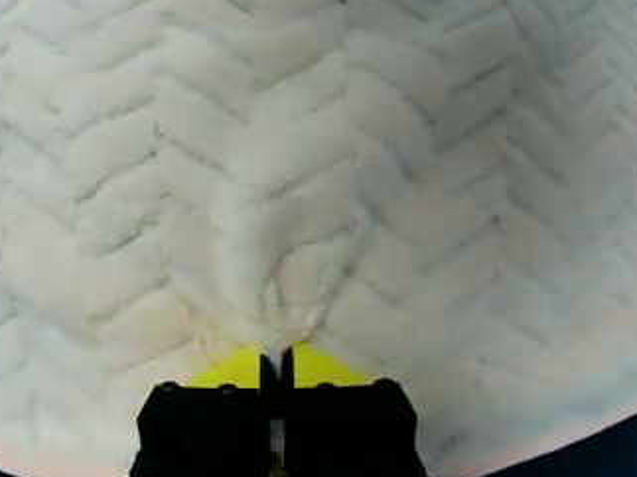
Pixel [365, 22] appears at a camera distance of 4 inches.
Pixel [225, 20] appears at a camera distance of 4 inches.
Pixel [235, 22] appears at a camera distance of 4 inches.
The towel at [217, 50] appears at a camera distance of 4 inches.
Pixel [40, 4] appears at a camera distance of 4 inches.
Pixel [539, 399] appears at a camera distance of 5 inches.
